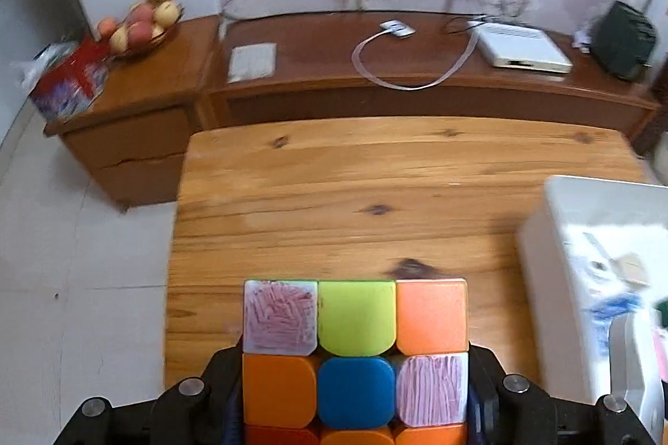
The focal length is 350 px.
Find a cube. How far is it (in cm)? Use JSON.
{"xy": [357, 313], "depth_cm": 7.9}
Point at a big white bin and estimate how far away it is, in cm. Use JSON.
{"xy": [648, 208], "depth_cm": 32.0}
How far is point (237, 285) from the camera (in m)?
0.30
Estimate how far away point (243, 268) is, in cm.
31.3
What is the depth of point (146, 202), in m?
1.05
